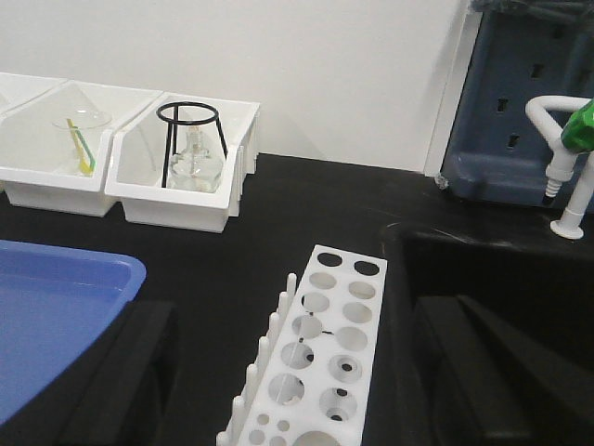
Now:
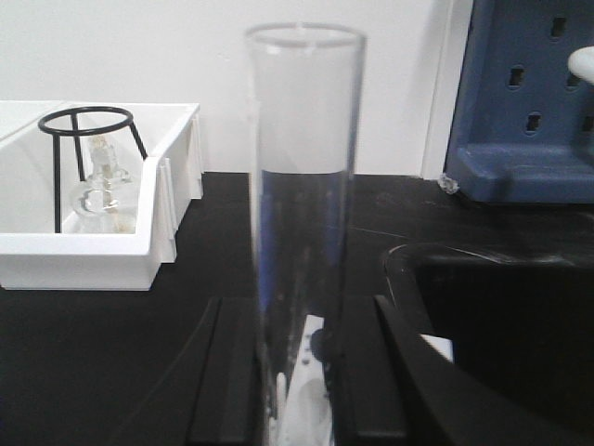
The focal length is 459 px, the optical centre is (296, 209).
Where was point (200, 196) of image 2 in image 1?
[253, 171]
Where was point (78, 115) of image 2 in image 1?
[179, 107]
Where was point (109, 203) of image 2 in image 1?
[195, 171]
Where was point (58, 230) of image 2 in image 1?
[163, 186]
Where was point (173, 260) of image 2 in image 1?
[237, 215]
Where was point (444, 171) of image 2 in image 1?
[440, 171]
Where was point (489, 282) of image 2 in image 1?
[456, 254]
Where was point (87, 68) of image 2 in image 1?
[179, 67]
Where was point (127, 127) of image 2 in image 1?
[214, 121]
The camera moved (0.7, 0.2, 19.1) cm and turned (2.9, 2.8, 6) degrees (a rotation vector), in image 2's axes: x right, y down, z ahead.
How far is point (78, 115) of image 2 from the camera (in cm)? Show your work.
Same point in image 1: (179, 107)
Lens distortion: small
With the camera's turn undone = (179, 107) rotated by (-2.9, -2.8, -6) degrees = (147, 144)
Parallax in x = 147 - 78 = 69 px
Pixels from centre = 147 - 296 = -149 px
Depth = (focal length * move right - pixels from centre * move ahead) / parallax = (459 * 0.7 - (-149) * 19.1) / 69 = (321.3 - (-2845.9)) / 69 = 3167.2 / 69 = 45.9 cm
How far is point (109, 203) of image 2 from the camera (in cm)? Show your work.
Same point in image 1: (195, 171)
Lens distortion: small
With the camera's turn undone = (195, 171) rotated by (-2.9, -2.8, -6) degrees = (169, 206)
Parallax in x = 169 - 109 = 60 px
Pixels from centre = 169 - 296 = -127 px
Depth = (focal length * move right - pixels from centre * move ahead) / parallax = (459 * 0.7 - (-127) * 19.1) / 60 = (321.3 - (-2425.7)) / 60 = 2747 / 60 = 45.8 cm
